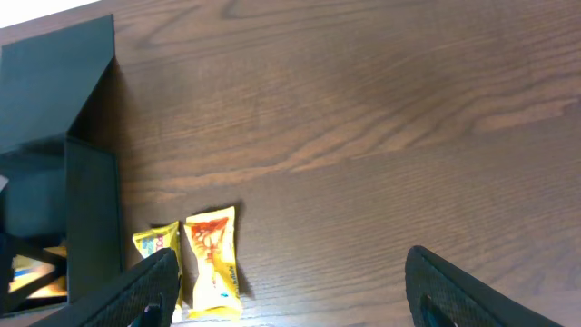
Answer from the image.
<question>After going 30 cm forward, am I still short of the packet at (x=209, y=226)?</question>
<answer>No</answer>
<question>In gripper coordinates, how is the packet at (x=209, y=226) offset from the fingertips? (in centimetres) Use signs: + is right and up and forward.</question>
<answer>(-9.3, -14.0, 20.8)</answer>
